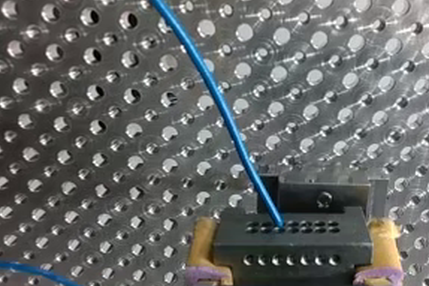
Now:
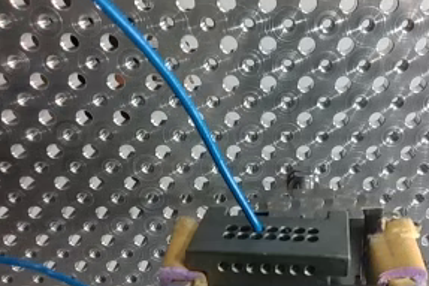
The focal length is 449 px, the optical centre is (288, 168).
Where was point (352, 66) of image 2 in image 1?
[360, 63]
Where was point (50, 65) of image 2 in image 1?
[68, 37]
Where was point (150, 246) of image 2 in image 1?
[146, 229]
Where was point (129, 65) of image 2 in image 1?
[145, 44]
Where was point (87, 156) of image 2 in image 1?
[94, 132]
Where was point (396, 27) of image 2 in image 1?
[406, 29]
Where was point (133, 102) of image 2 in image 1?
[146, 81]
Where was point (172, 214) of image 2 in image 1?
[172, 199]
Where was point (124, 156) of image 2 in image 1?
[131, 135]
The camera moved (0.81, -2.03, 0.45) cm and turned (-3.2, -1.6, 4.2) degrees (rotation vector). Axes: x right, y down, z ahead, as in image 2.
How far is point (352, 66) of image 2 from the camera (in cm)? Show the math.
In image 1: (360, 63)
Lens distortion: small
With the camera's turn undone = (360, 63) rotated by (3.2, 1.6, -4.2) degrees = (365, 30)
Shift in y = 30 - 66 = -36 px
Pixels from centre = 30 - 168 = -138 px
Depth = (focal length * move down - pixels from centre * move ahead) / shift = (449 * (-2.03) - (-138) * 0.45) / (-36) = (-911.47 - (-62.1)) / (-36) = -849.37 / (-36) = 23.6 cm
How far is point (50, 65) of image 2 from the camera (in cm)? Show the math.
In image 1: (68, 37)
Lens distortion: small
With the camera's turn undone = (68, 37) rotated by (3.2, 1.6, -4.2) degrees = (70, 28)
Shift in y = 28 - 65 = -37 px
Pixels from centre = 28 - 168 = -140 px
Depth = (focal length * move down - pixels from centre * move ahead) / shift = (449 * (-2.03) - (-140) * 0.45) / (-37) = (-911.47 - (-63)) / (-37) = -848.47 / (-37) = 22.9 cm
